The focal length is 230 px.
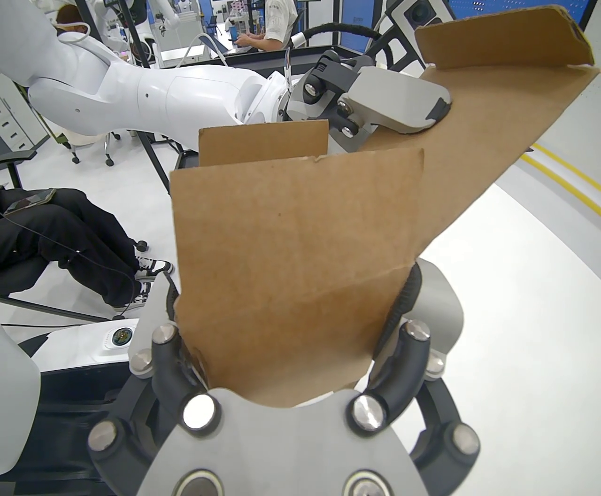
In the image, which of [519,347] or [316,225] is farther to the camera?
[519,347]

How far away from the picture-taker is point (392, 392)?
6.3 centimetres

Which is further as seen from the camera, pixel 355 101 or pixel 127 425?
pixel 355 101

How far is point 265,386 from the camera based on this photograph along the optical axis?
0.097 meters

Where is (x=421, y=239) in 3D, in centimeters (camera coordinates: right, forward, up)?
(5.5, 9.1, 0.2)

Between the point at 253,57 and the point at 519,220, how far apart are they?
3.488 ft

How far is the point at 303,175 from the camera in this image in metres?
0.069

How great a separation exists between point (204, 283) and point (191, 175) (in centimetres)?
3.3

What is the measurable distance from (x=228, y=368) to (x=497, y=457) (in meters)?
0.305

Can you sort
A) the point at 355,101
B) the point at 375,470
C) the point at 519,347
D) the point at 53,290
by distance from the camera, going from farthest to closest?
the point at 53,290, the point at 519,347, the point at 355,101, the point at 375,470

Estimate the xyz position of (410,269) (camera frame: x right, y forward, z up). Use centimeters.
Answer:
(5.0, 9.2, -1.0)

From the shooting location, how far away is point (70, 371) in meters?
0.503

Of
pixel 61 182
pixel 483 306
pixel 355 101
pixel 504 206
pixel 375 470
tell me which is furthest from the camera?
pixel 61 182

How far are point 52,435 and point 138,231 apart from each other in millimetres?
985

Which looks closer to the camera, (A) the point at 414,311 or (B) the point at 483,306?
(A) the point at 414,311

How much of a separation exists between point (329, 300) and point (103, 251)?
3.124 ft

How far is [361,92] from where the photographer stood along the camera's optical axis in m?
0.127

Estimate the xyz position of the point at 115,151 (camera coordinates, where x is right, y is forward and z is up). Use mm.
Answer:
(-1518, 1959, 841)

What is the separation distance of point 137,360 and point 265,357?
45 millimetres

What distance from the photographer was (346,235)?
0.079 m

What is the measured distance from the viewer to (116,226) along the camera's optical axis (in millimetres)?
864

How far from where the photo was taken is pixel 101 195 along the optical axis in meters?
1.524

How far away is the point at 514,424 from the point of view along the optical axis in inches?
8.35
